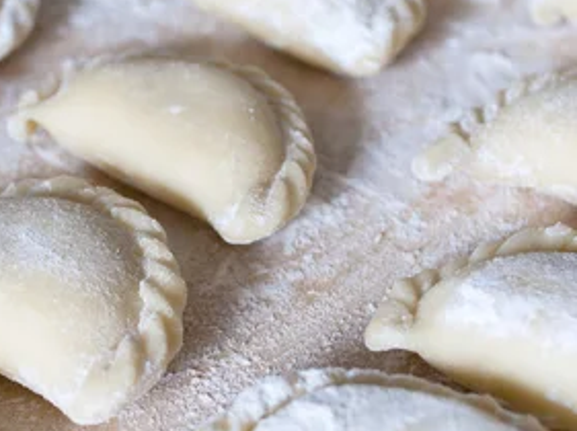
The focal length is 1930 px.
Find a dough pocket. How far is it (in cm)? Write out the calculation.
Position in the image: (185, 136)
Edge pixels: (29, 93), (311, 177)
Span in the image = √((311 - 29)² + (177 - 93)²) = 294 px
Physical span ≈ 6.8 cm
Depth = focal length × physical span / span in the image = 1930 × 6.8 / 294 = 44.6 cm
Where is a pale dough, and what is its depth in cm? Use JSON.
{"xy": [31, 292], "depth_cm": 40.5}
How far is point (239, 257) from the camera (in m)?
0.441
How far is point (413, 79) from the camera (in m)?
0.487
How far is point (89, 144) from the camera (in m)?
0.456
